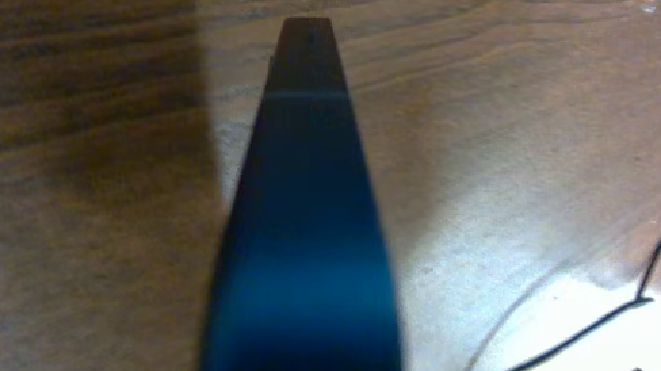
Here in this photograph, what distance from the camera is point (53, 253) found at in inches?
3.39

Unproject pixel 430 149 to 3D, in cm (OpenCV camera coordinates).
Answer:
(3.3, -1.2, 14.8)

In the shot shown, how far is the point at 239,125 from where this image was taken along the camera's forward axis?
0.334 feet

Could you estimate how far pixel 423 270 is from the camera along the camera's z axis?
172 millimetres

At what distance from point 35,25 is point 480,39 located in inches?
4.79

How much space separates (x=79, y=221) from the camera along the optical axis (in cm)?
8.7

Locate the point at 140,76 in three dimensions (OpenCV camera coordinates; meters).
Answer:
(-0.037, -0.021, 0.085)

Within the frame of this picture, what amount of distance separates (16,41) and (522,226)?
203mm

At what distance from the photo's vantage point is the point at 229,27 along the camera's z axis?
9.3 cm

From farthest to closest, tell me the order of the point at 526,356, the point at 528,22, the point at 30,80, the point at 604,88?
the point at 526,356
the point at 604,88
the point at 528,22
the point at 30,80

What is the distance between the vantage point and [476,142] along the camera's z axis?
162 mm

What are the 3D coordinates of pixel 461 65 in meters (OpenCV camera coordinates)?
(0.041, -0.038, 0.142)

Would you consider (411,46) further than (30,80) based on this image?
Yes

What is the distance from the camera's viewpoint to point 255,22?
9.6 centimetres

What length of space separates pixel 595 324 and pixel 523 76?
0.27 m

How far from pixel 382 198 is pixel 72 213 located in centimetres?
8.9

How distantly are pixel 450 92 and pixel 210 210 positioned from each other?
0.09 meters

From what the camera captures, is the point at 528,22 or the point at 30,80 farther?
the point at 528,22

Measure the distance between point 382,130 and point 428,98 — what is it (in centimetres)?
2.0

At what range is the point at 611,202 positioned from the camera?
0.889ft

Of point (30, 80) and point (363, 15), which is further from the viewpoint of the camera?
point (363, 15)

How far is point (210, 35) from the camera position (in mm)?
91

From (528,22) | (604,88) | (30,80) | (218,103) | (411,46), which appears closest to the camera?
(30,80)
